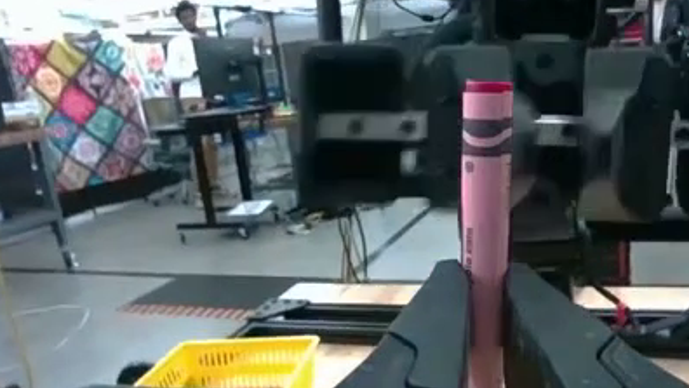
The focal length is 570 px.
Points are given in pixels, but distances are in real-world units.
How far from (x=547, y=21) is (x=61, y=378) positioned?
9.367 feet

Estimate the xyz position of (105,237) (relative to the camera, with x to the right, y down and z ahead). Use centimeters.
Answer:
(-190.7, 35.2, 492.1)

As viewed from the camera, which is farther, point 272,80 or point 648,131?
point 272,80

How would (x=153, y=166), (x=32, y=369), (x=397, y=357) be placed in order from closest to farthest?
(x=397, y=357) → (x=32, y=369) → (x=153, y=166)

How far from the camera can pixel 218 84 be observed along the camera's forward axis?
171.24 inches

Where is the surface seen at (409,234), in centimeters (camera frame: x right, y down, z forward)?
(44.1, 26.4, 372.2)

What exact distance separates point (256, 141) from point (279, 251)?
1.670m

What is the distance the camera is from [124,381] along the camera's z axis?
60.4cm

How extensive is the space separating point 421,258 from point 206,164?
196.3cm

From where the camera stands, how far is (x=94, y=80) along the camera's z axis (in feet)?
17.934

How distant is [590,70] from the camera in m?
0.174

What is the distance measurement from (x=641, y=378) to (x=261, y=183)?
5.147 m

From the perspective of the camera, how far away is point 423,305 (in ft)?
0.275

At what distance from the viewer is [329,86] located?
20.6 cm

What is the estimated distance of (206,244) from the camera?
4.296 m

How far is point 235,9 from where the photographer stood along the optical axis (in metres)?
5.028

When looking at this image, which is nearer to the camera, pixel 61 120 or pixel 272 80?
pixel 272 80

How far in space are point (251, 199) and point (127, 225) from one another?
3.738 ft

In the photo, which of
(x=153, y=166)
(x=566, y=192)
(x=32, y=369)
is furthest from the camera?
(x=153, y=166)

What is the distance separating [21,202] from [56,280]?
640 mm

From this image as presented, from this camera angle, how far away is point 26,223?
4110 millimetres

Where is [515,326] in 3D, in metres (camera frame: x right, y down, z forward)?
(0.025, 0.019, 0.078)

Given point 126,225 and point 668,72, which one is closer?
point 668,72
